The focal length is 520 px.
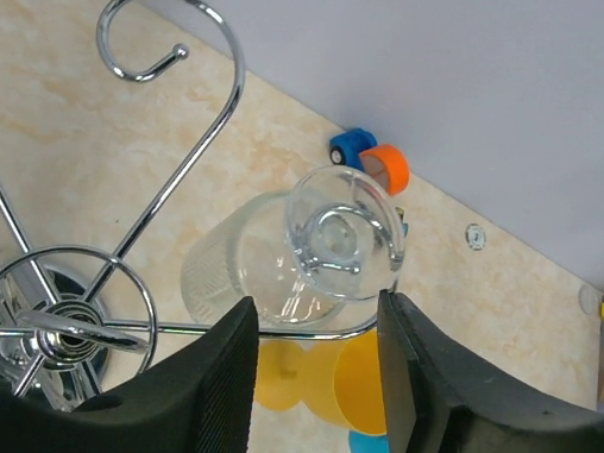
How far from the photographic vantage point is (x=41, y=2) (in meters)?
0.502

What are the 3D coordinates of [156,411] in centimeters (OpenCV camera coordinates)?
(-1.9, 2.5, 6.9)

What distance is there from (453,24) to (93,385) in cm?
45.9

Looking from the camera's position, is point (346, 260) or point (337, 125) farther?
point (337, 125)

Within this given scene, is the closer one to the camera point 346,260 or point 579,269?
point 346,260

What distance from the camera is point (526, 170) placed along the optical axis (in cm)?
64.3

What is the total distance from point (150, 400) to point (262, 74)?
57.2 centimetres

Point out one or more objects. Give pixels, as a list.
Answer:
- clear wine glass [310,251]

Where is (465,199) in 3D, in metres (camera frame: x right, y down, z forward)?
(0.239, -0.040, 0.743)

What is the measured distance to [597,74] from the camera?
1.577ft

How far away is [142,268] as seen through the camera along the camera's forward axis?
1.635 ft

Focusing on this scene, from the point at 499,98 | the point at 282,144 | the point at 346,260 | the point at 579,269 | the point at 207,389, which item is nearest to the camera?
the point at 207,389

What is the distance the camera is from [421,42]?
50.5 cm

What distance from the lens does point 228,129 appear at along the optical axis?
579 millimetres

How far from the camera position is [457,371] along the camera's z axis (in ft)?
0.287

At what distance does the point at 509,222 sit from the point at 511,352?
19.5 centimetres

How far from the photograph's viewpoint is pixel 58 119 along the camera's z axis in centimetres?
48.9

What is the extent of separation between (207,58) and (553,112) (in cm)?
38.3
